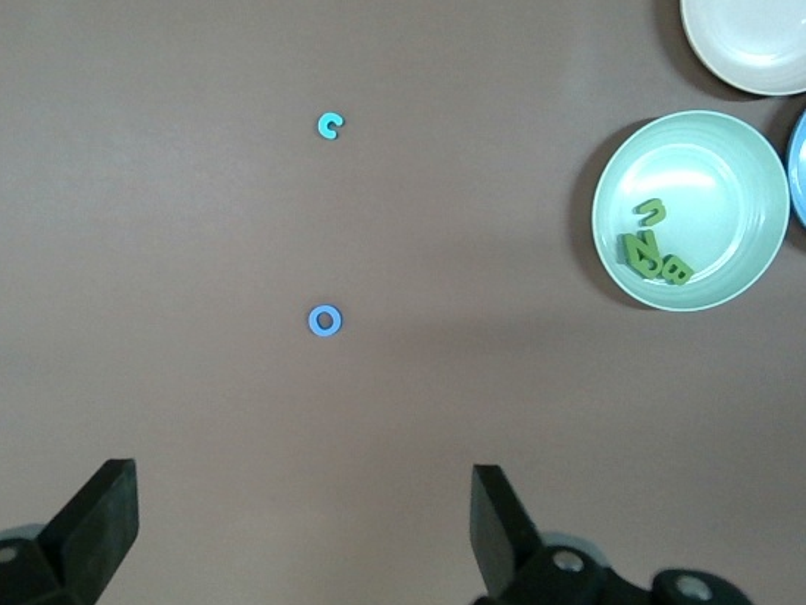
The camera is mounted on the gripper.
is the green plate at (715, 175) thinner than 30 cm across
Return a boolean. true
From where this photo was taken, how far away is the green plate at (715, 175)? 57.6 cm
